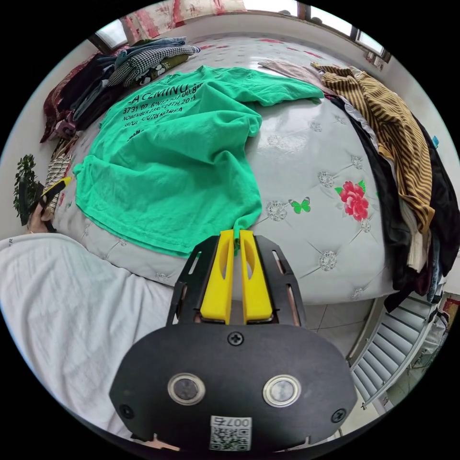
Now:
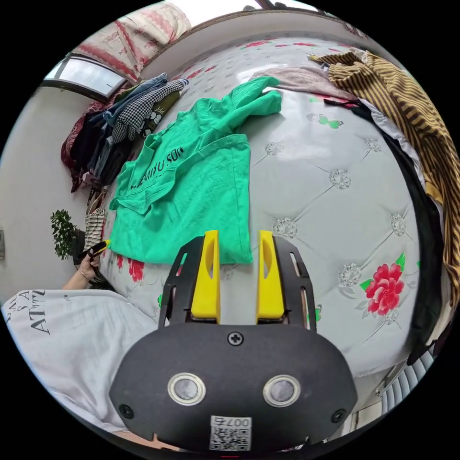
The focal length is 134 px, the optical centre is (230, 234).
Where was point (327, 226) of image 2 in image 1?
[306, 146]
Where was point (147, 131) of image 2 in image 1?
[147, 79]
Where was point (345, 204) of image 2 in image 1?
[318, 139]
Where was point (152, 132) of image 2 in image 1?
[151, 81]
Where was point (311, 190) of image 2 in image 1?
[295, 126]
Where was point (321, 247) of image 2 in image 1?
[303, 157]
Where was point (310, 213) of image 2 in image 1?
[294, 137]
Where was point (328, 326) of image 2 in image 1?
[318, 218]
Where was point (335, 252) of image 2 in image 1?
[313, 163]
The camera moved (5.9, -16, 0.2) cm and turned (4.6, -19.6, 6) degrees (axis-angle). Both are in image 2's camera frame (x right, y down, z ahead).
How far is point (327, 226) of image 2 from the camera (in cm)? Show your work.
Match in image 1: (306, 146)
Lens distortion: too large to triangulate
Depth: about 15.4 cm
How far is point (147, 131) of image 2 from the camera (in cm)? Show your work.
Match in image 1: (147, 79)
Lens distortion: too large to triangulate
Depth: about 44.5 cm
